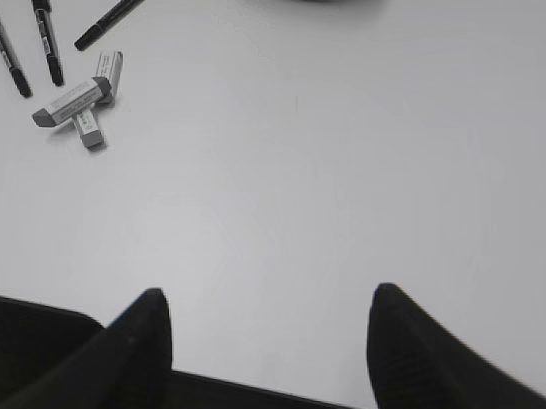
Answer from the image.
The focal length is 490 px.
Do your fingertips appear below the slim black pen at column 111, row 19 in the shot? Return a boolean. True.
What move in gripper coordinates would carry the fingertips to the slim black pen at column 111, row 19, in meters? Left: 0.141 meters / up: 0.054 meters / forward: 0.401 meters.
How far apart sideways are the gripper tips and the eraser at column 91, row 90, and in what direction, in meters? Left: 0.139 meters.
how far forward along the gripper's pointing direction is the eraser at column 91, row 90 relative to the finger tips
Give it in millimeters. 310 millimeters.
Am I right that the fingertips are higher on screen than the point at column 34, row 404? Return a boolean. True.
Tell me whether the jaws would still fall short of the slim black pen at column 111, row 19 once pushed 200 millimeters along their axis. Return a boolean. True
